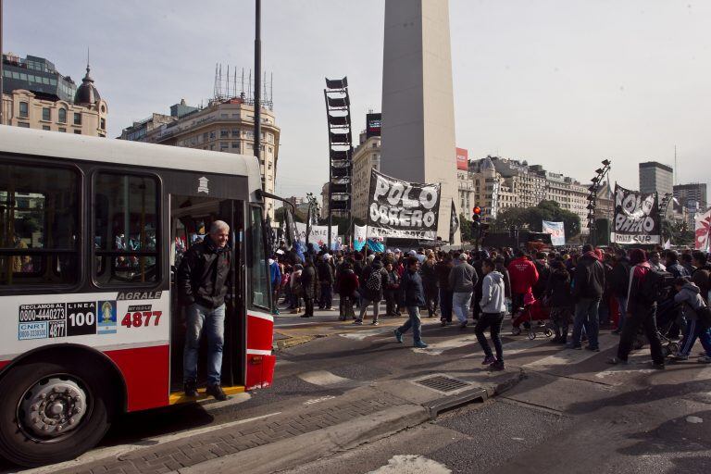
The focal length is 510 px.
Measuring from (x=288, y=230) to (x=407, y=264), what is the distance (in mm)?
4602

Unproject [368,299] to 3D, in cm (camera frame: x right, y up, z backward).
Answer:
(31, -143, -1162)

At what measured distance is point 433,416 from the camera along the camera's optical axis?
18.0 feet

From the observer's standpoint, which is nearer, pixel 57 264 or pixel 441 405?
pixel 57 264

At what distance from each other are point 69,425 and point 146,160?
2.38 meters

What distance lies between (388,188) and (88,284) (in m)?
10.7

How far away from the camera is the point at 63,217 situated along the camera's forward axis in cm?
430

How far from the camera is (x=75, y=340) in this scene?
423 cm

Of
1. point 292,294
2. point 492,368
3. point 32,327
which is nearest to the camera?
point 32,327

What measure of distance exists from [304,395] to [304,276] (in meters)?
6.76

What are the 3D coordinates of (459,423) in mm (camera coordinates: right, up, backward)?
(1090, -1952, -5324)

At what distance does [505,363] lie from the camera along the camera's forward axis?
7.88 metres

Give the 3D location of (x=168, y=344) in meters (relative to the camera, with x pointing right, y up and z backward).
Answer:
(-1.74, -1.01, -4.75)

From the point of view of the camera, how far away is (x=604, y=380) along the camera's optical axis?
6848mm

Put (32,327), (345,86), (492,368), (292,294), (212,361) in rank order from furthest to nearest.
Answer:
1. (345,86)
2. (292,294)
3. (492,368)
4. (212,361)
5. (32,327)

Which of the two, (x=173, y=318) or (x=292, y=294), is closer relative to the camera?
(x=173, y=318)

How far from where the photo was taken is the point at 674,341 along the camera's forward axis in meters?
9.41

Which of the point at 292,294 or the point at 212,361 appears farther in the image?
the point at 292,294

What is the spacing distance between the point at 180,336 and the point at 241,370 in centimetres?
74

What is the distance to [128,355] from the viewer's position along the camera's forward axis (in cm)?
451

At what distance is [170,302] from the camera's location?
4777mm

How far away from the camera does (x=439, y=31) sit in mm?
32844

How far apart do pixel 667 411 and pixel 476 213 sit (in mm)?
11993
